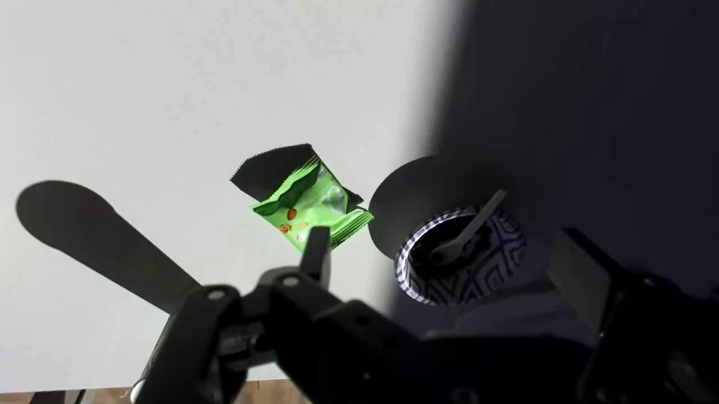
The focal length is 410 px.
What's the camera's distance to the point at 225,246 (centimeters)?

45.5

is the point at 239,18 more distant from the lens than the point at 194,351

Yep

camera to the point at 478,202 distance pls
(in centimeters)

46.7

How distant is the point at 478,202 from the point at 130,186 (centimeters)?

36.3

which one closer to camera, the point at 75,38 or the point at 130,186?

point at 75,38

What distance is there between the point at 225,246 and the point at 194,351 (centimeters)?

38.5

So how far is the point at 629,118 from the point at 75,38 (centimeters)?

51.6

